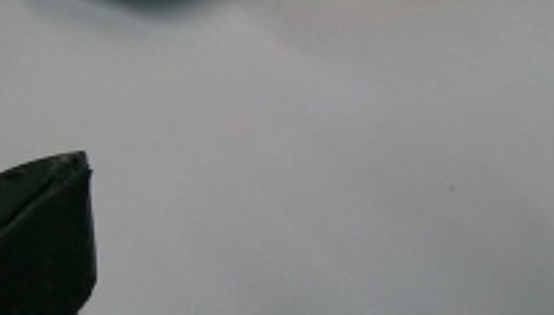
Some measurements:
Query: Less than 50 cm from the camera: is that where the spot at (146, 90) is?
Result: yep
Query: Less than 10 cm from the camera: is that where the spot at (52, 235) is?
Result: yep
Query: Less than 40 cm from the camera: is that where the spot at (528, 308) is?
Result: yep
Query: Less than 40 cm from the camera: is that where the spot at (404, 192) is?
Result: yep
Query: Less than 37 cm from the camera: is that where the spot at (146, 273) is?
Result: yep
Query: Less than 56 cm from the camera: is that where the spot at (544, 30) is?
Result: yep
